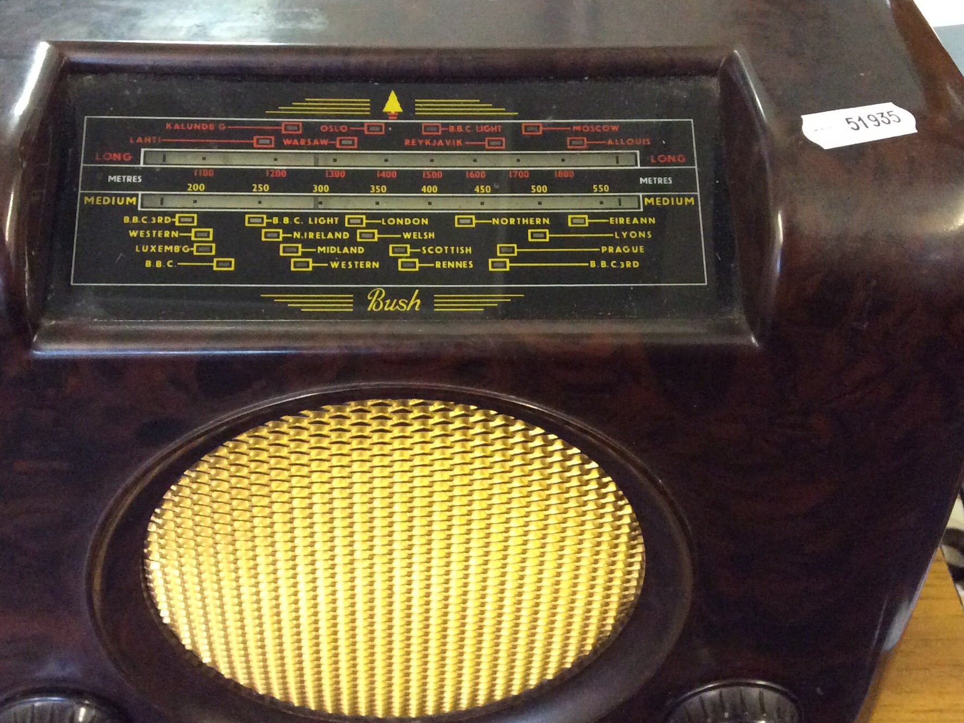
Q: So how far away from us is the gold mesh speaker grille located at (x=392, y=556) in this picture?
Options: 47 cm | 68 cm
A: 47 cm
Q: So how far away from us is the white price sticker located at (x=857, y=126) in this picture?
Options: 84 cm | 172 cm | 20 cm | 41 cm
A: 41 cm
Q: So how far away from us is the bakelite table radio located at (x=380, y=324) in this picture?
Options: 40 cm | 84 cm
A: 40 cm
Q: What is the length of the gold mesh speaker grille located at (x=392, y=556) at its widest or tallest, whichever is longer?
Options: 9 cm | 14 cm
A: 14 cm
